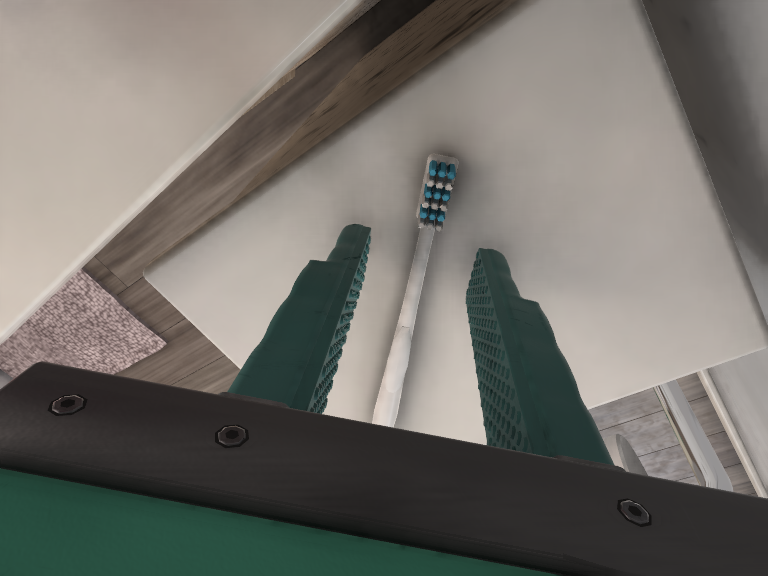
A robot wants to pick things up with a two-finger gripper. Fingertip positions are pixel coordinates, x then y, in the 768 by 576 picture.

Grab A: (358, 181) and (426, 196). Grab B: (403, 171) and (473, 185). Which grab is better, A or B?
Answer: B

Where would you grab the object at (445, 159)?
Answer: [[394, 178], [478, 194]]

